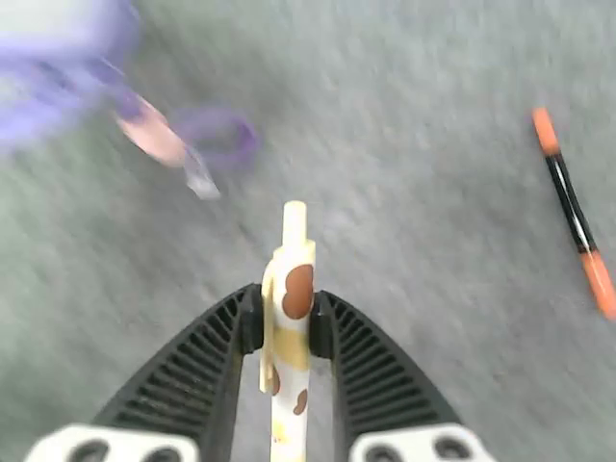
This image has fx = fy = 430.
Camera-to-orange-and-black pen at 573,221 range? 296 millimeters.
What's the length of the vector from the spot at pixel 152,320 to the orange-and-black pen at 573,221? 290 millimeters.
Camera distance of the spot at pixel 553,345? 294 millimeters.
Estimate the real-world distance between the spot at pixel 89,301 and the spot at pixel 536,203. 310 millimeters.
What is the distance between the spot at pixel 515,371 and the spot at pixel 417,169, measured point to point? 150 millimeters.
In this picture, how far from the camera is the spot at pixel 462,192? 301 millimeters.
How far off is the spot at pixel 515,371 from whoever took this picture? 291 millimeters.
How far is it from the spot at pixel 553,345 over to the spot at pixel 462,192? 120 millimeters.
